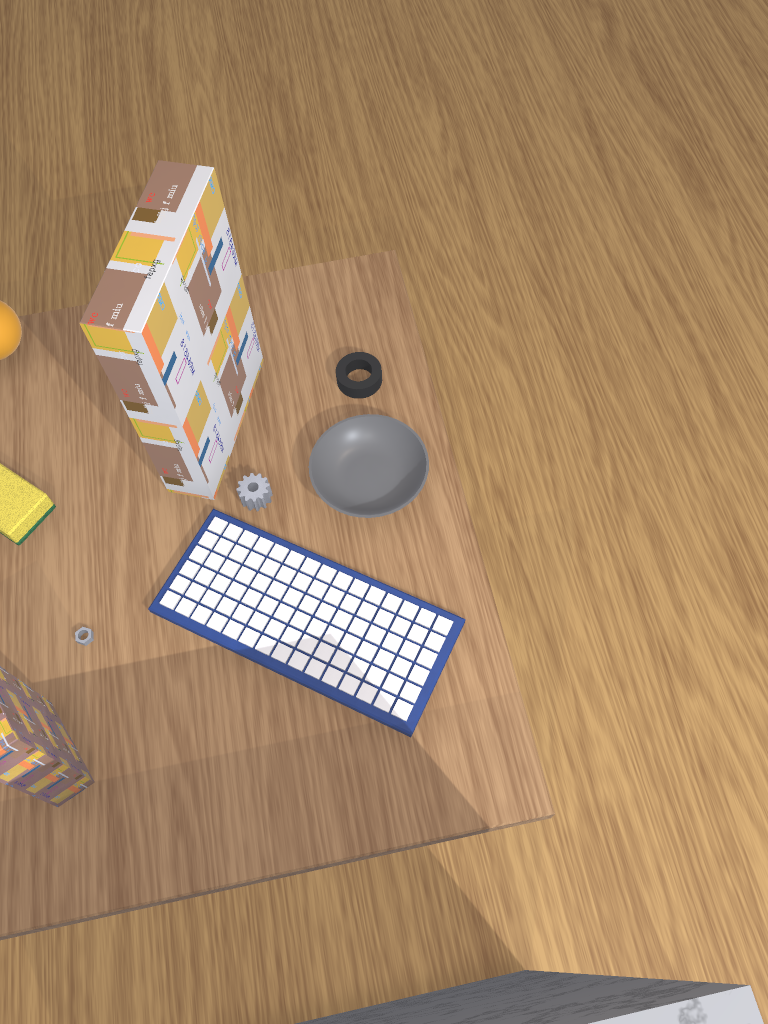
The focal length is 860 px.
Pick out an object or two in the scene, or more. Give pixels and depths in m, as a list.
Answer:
- gear [254,492]: 0.937 m
- keyboard [310,620]: 0.876 m

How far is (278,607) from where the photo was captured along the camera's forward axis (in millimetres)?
880

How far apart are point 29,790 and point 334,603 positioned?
32.6 centimetres

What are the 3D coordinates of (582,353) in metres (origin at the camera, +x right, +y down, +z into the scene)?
(0.434, -0.346, 1.876)

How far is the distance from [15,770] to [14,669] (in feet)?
0.655

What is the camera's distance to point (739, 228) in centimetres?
203.0

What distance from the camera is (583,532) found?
5.496 feet

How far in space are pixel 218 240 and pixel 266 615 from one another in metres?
0.375

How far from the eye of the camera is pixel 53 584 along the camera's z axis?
3.017 feet

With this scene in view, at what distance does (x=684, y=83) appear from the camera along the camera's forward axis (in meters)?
2.276

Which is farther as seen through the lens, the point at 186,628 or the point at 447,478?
the point at 447,478

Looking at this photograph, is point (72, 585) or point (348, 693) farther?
point (72, 585)

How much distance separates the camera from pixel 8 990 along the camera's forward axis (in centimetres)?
134.2

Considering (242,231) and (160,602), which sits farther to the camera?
(242,231)

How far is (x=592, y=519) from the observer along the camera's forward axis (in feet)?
5.537

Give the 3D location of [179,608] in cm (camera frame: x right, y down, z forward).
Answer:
(-21.0, 9.9, 88.3)

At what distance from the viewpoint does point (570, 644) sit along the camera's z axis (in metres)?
1.571

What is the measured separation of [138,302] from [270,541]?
0.975 ft
